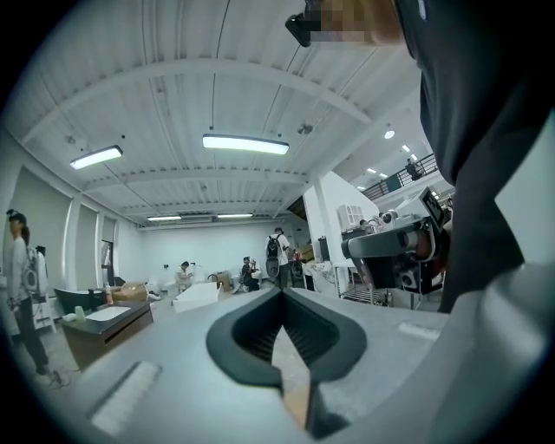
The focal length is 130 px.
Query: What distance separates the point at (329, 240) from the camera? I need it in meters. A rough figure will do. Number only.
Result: 2.4
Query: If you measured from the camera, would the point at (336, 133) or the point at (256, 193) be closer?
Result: point at (336, 133)
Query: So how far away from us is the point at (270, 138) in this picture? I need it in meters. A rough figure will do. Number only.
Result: 1.9
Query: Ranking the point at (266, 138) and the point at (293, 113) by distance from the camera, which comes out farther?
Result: point at (266, 138)
